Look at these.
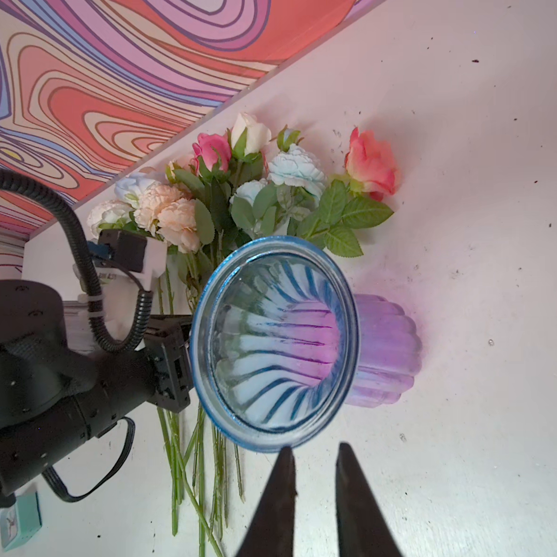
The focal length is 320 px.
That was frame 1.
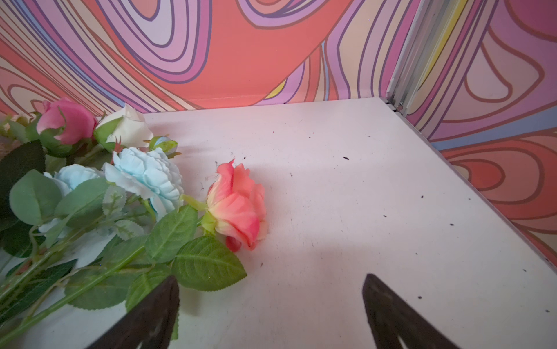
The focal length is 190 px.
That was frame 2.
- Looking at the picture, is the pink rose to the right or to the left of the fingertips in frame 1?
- right
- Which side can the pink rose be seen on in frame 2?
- left
